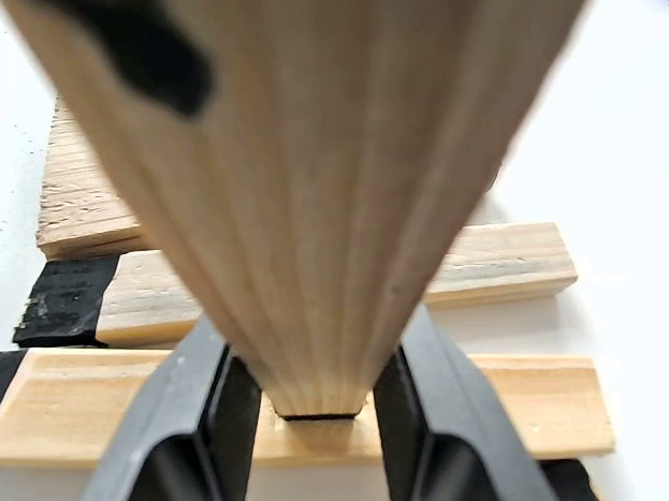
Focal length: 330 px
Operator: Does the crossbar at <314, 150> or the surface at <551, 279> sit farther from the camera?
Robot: the surface at <551, 279>
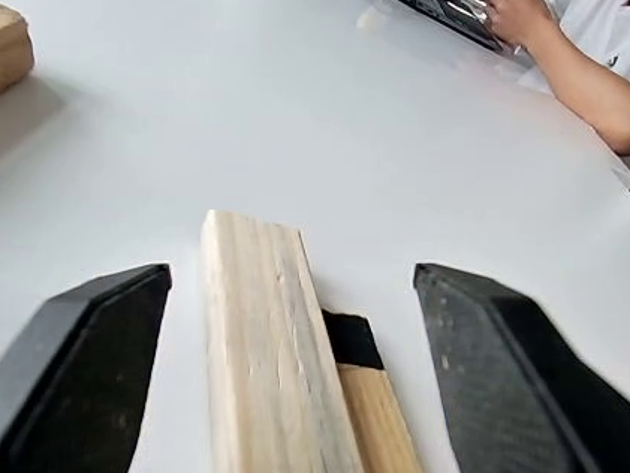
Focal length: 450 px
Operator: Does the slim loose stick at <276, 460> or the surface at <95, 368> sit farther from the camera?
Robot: the slim loose stick at <276, 460>
